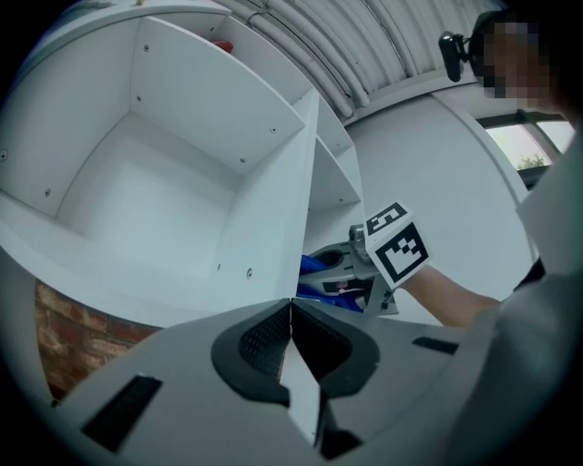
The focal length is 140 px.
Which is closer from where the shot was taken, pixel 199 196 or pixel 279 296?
pixel 279 296

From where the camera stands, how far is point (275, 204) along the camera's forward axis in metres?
0.19

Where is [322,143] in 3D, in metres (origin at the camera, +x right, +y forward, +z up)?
(0.067, 0.263, 0.192)

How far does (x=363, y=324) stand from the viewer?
63mm

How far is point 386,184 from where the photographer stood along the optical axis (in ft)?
2.33

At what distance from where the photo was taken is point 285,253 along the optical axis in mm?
142

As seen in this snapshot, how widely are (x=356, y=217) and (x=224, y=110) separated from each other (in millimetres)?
435

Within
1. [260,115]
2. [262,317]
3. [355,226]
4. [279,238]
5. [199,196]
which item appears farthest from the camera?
[199,196]

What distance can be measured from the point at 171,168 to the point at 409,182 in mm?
1024

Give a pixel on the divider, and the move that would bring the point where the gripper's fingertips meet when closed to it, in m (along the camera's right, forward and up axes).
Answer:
(273,217), offset (-0.032, 0.072, 0.072)

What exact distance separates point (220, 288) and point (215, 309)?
41mm

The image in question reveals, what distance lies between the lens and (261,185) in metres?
0.25

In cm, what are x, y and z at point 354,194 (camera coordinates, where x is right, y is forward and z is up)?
(19.0, 38.5, 11.4)

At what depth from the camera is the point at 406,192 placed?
61.2cm

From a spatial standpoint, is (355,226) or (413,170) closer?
(355,226)

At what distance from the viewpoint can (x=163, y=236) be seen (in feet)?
0.74

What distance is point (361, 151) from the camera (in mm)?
925

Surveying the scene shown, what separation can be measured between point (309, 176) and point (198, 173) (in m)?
0.28
